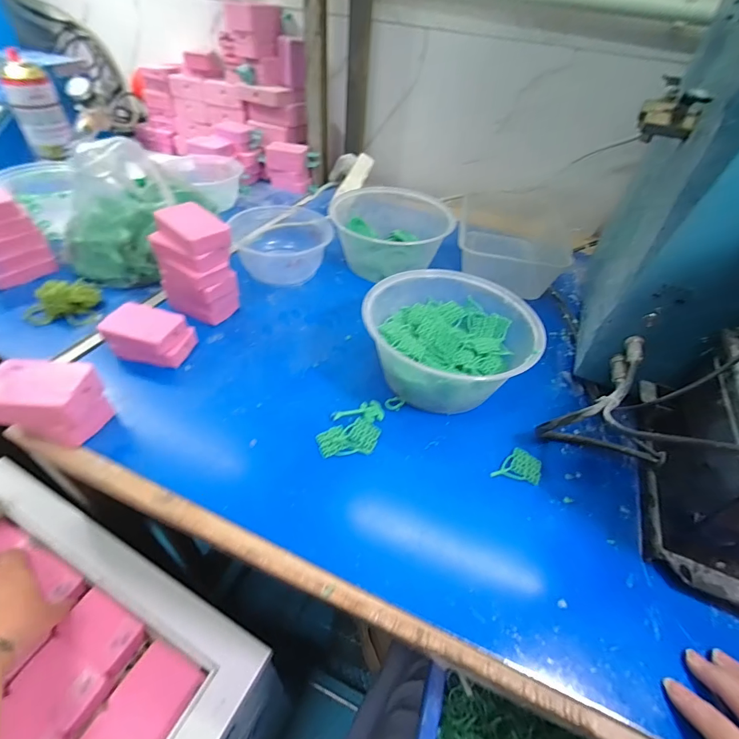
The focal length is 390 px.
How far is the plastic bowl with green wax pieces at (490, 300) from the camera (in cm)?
40.1
